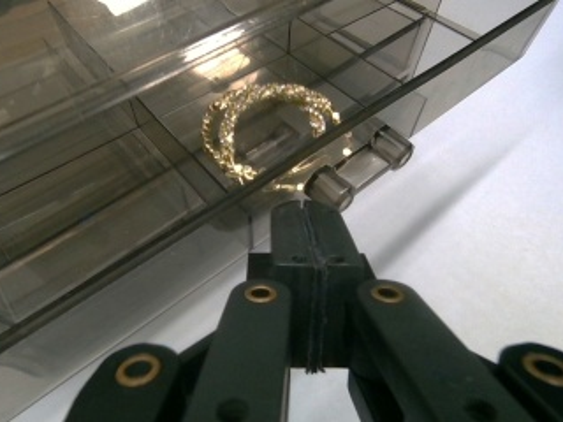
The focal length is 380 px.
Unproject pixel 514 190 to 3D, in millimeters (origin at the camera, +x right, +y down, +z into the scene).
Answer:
(131, -11, 220)

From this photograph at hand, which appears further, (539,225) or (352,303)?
(539,225)

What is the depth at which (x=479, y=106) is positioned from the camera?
0.851 feet

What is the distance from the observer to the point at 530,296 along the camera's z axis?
0.185 m

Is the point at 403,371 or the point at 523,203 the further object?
the point at 523,203

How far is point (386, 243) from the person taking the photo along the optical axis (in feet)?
0.644

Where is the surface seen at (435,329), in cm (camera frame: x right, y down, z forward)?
(2.5, 1.9, 6.3)

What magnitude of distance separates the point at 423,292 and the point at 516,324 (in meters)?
0.042

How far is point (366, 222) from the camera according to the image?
0.203 m

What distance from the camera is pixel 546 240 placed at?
20.3 centimetres

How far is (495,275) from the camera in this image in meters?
0.190

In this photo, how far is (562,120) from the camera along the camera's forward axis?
0.836ft

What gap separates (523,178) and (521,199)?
0.054 feet

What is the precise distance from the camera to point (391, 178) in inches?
8.68

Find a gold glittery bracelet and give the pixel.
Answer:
(264, 123)

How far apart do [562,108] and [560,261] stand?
0.404 feet

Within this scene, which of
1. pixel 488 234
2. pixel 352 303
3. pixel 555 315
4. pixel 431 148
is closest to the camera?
pixel 352 303

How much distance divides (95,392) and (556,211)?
0.785 ft
